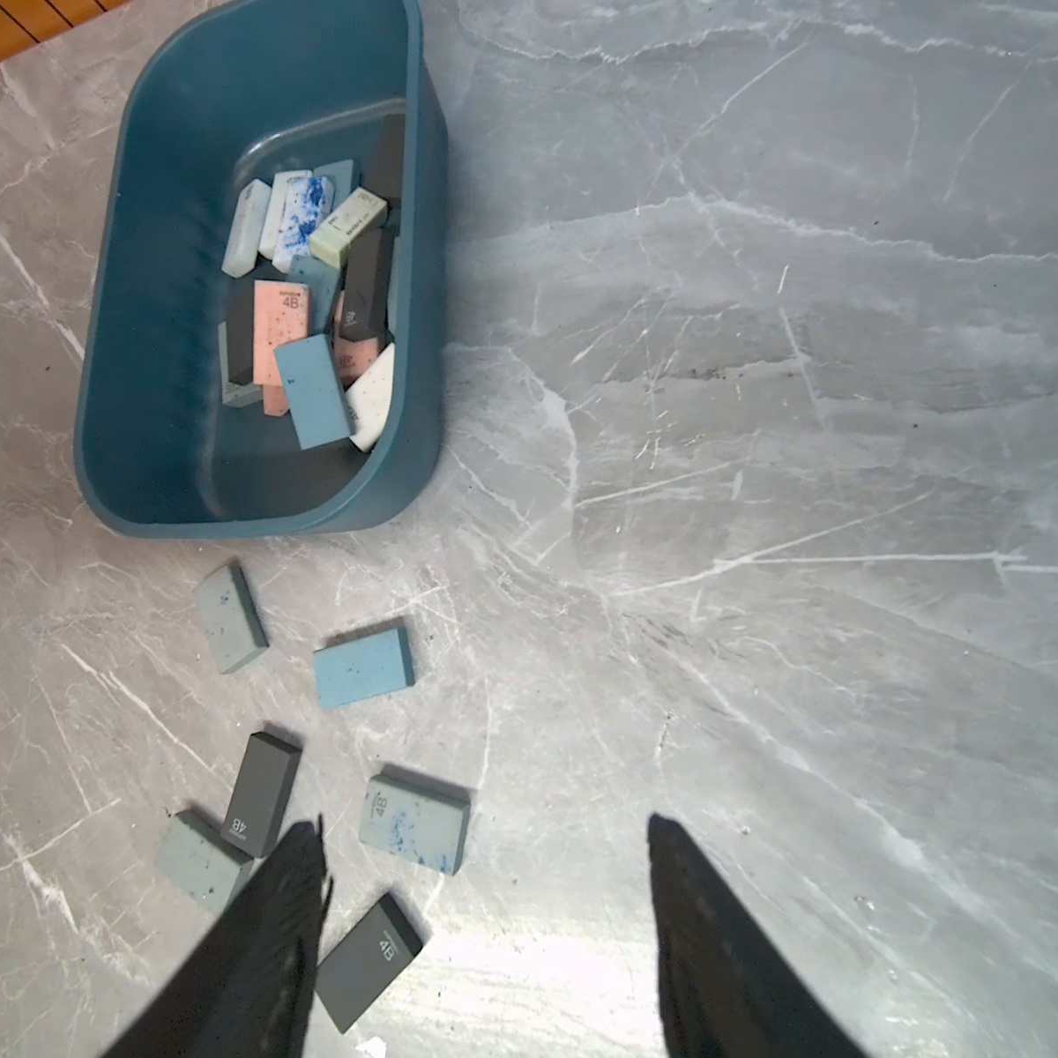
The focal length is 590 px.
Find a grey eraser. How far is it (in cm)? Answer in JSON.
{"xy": [201, 865], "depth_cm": 27.3}
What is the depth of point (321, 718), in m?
0.278
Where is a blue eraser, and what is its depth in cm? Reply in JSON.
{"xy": [366, 666], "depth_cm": 26.5}
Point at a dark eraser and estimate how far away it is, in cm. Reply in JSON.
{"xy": [377, 949], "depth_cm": 24.2}
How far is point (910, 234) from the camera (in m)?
0.235
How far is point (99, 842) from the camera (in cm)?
30.4
